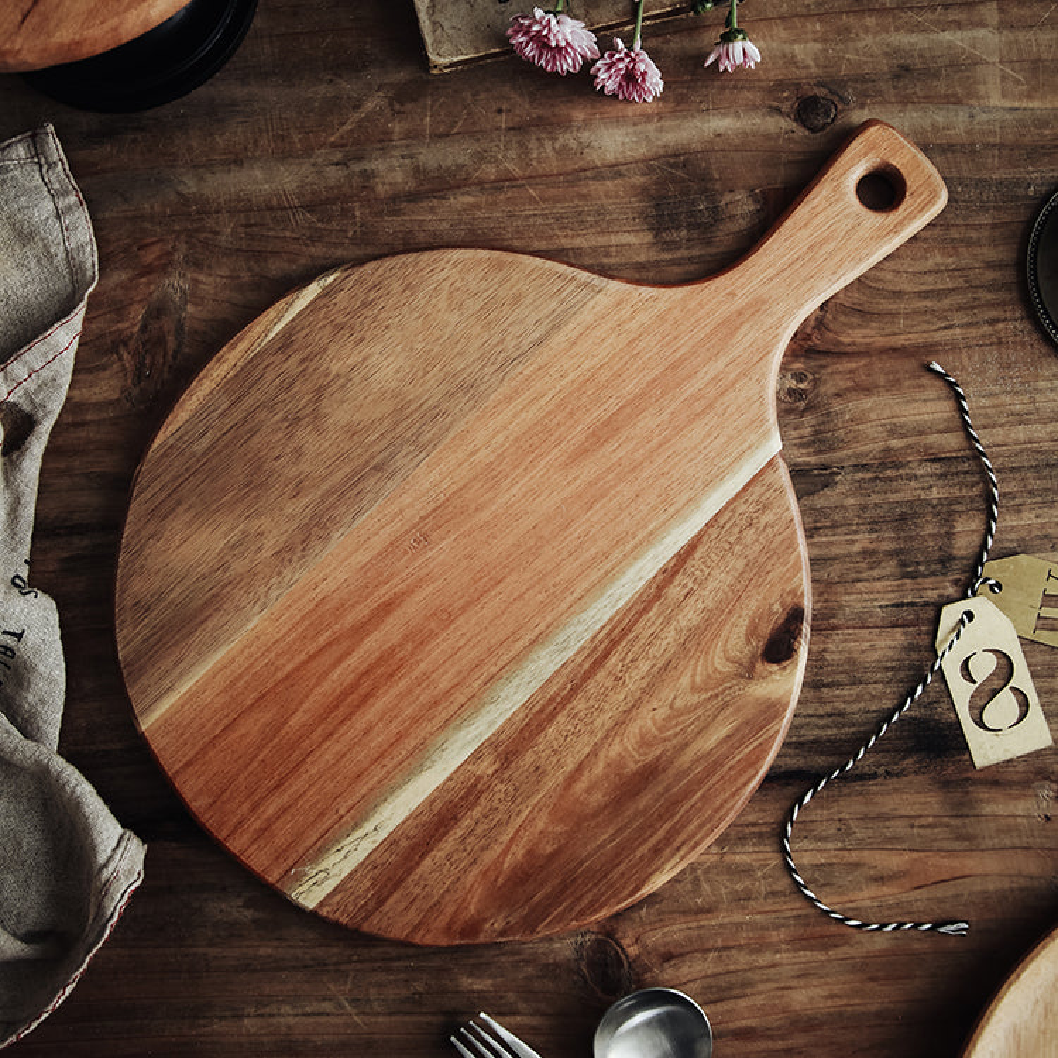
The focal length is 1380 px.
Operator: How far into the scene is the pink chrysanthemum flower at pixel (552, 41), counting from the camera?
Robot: I'd say 538 millimetres.
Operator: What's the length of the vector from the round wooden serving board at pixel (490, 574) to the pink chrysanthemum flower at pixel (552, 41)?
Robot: My estimate is 209 millimetres.
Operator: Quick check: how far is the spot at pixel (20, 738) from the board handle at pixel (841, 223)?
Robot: Roughly 375 millimetres.
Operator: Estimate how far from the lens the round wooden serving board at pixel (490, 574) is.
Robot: Maybe 537 millimetres.
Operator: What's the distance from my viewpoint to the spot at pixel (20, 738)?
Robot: The spot at pixel (20, 738) sits about 525 millimetres away.
